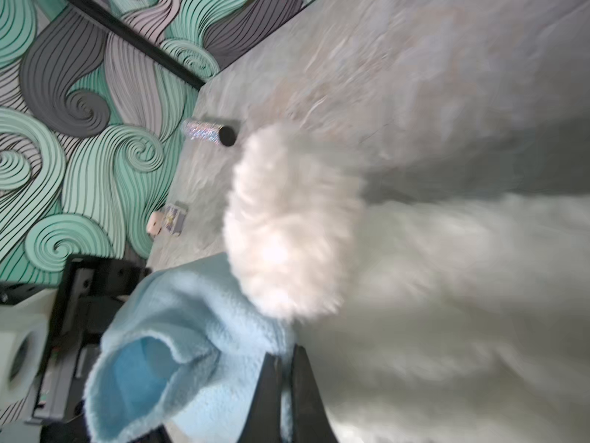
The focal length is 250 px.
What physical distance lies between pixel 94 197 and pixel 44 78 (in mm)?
270

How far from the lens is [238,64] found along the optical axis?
587 millimetres

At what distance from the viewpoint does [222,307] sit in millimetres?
95

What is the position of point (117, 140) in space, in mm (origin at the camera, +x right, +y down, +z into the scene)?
(-480, -206, 653)

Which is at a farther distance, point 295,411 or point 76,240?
point 76,240

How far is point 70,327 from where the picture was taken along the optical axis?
0.531 feet

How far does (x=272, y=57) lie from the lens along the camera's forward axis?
47.2cm

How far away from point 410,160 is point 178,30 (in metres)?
0.69

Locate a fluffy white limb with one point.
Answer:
(285, 229)

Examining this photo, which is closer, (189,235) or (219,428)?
(219,428)

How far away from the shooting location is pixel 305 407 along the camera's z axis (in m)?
0.07

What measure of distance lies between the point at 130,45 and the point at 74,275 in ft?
2.45

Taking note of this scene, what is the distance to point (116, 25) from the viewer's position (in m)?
0.62

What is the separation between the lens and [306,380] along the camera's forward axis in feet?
0.25

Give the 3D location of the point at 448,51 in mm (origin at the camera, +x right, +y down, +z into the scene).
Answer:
(144, -149, 236)

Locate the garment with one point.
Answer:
(158, 336)

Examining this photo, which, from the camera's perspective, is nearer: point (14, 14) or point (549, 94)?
point (549, 94)

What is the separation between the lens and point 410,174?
232mm

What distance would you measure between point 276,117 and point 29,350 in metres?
0.38
